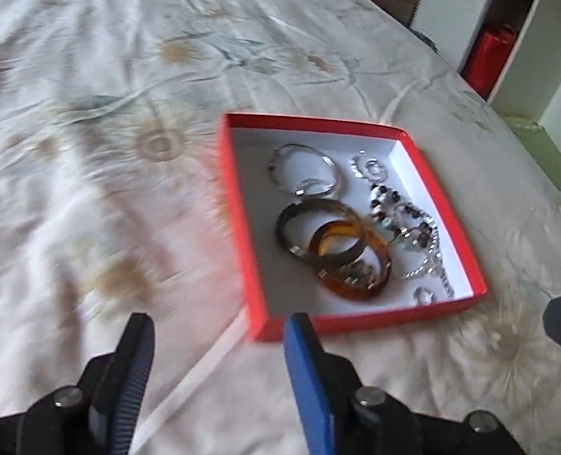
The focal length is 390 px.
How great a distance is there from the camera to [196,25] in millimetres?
560

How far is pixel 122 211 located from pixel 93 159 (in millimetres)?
69

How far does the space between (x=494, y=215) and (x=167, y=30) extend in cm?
52.4

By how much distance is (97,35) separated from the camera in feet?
1.613

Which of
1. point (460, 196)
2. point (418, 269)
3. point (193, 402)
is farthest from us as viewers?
point (460, 196)

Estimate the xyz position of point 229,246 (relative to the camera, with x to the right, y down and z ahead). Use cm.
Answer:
(-4.1, 1.5, 31.4)

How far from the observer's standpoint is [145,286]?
27.4 centimetres

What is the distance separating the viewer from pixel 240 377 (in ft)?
0.819

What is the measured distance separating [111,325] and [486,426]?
244 mm

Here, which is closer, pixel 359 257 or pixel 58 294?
pixel 58 294

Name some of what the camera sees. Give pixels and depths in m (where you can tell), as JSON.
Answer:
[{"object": "beaded bracelet", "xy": [401, 213]}, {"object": "shallow red box", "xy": [240, 232], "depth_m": 0.283}, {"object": "dark bangle", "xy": [308, 227]}]

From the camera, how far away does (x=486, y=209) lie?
1.327 feet

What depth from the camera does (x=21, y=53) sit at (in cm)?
42.2

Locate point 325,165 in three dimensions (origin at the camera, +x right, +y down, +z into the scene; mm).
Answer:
(47, -63, 397)

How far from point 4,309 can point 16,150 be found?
178mm

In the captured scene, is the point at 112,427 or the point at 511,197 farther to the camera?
the point at 511,197

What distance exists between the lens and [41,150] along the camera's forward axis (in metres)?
0.327

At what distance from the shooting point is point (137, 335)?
0.101 m
